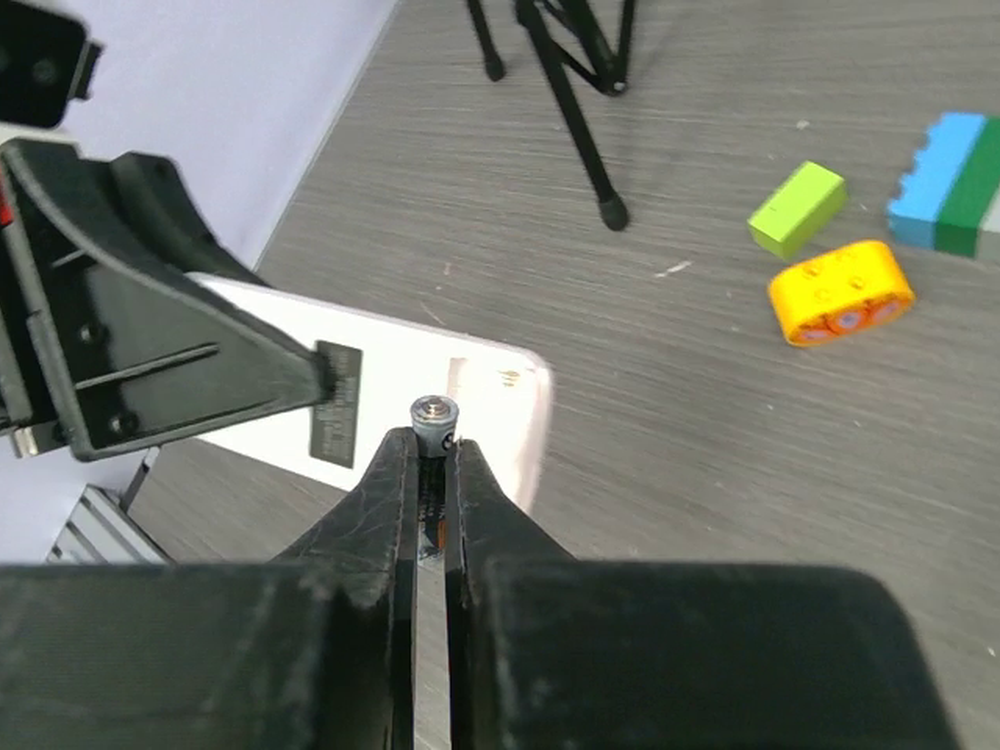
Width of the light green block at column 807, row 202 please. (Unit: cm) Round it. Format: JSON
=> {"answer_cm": 3}
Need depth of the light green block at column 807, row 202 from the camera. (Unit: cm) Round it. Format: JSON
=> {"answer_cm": 39}
